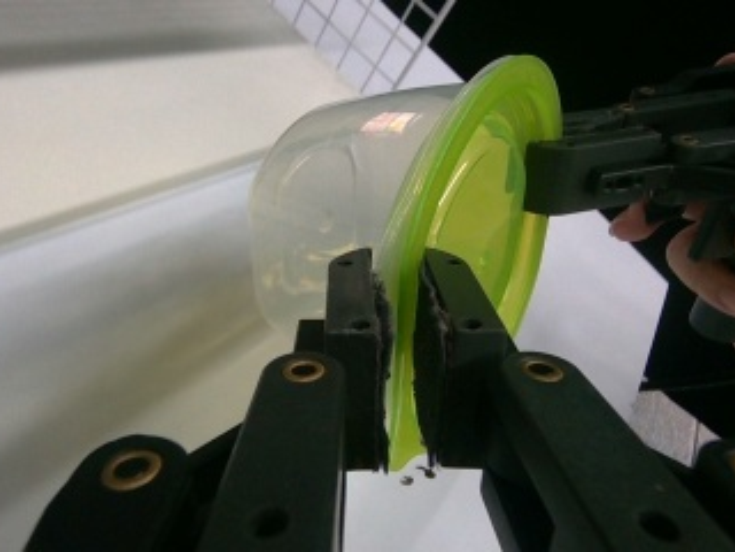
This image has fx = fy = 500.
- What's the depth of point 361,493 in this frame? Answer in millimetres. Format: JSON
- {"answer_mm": 207}
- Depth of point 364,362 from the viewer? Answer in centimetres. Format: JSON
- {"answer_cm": 7.9}
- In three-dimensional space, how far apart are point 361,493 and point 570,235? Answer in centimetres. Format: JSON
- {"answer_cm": 32.4}
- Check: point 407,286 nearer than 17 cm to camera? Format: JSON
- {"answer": true}
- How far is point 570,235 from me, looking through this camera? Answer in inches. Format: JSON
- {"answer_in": 17.5}
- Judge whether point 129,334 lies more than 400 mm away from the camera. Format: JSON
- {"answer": false}
